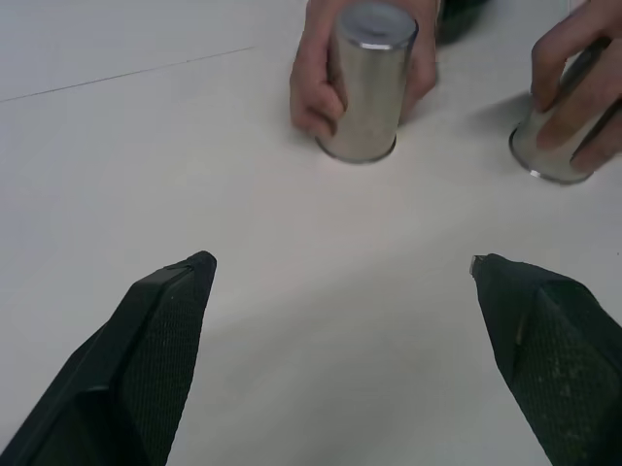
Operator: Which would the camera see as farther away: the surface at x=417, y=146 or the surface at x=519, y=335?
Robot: The surface at x=417, y=146
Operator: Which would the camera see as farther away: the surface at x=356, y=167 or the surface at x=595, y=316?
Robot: The surface at x=356, y=167
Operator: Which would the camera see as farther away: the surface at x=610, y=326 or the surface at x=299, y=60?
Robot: The surface at x=299, y=60
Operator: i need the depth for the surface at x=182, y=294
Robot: Approximately 3.2in
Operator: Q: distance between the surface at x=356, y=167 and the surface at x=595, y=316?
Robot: Approximately 8.1in
